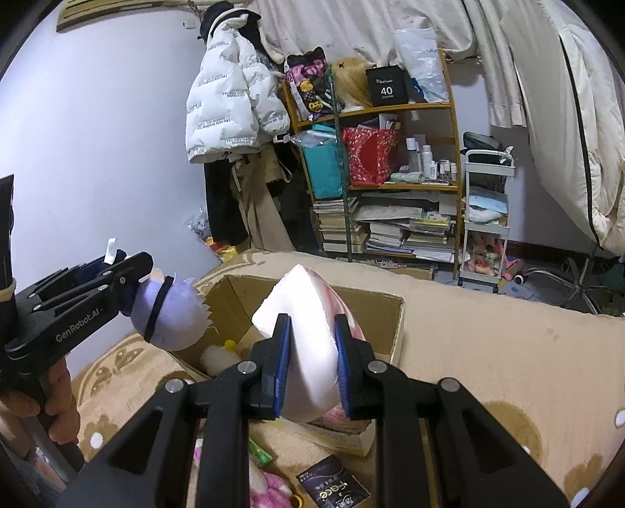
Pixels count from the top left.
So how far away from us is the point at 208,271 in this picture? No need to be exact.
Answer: 1362 mm.
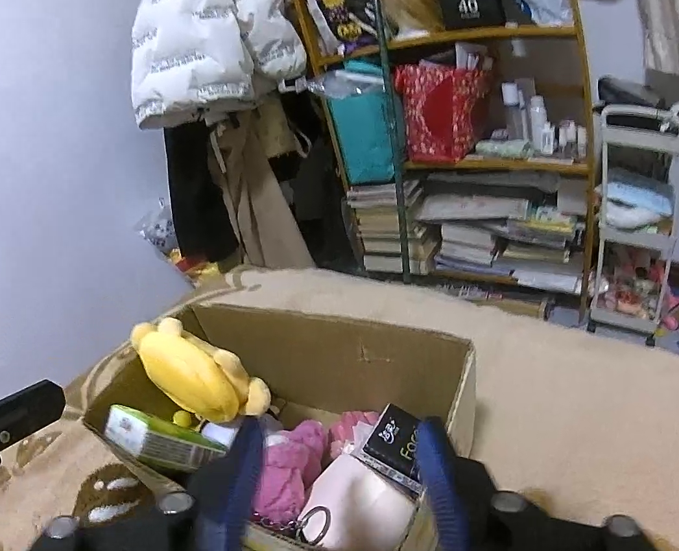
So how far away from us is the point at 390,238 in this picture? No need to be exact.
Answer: 1123 mm.
